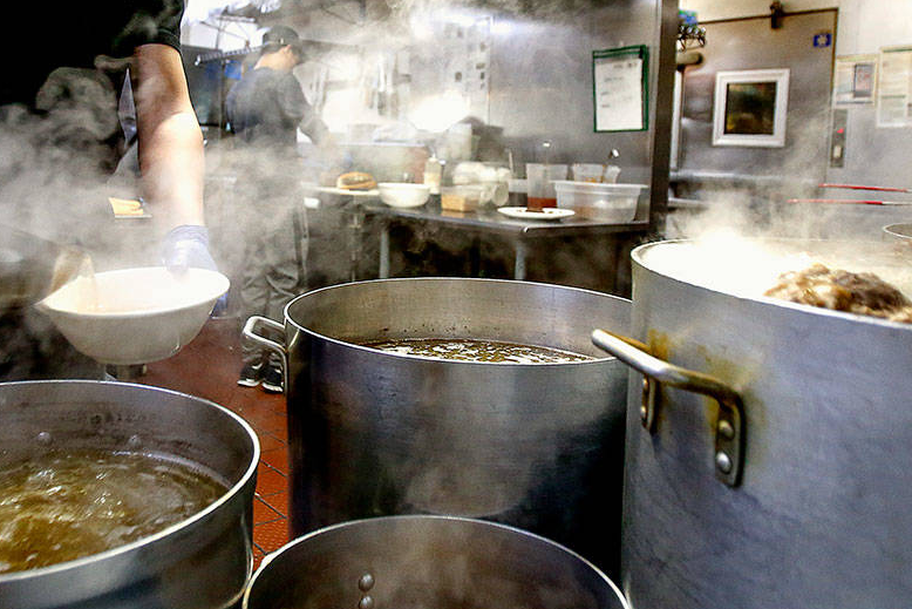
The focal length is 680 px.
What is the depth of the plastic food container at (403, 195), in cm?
377.7
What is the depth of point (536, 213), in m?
3.316
